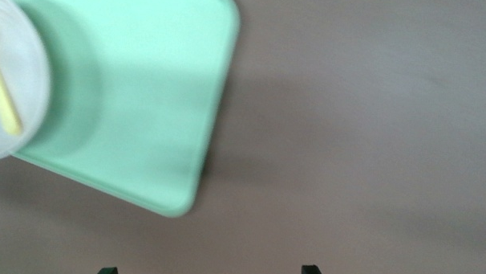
If the camera image were accidentally flipped horizontally twice, which side of the gripper would the small pale-yellow plastic fork @ (7, 112) be on, right or left? Format: JSON
=> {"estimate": "left"}
Is the left half of the image free of the part of the tray @ (139, 40)? Format: JSON
=> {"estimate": "no"}
As the wrist camera sees it, which direction, right or left, takes the gripper away from contact with the small pale-yellow plastic fork @ (7, 112)? Format: JSON
=> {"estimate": "right"}
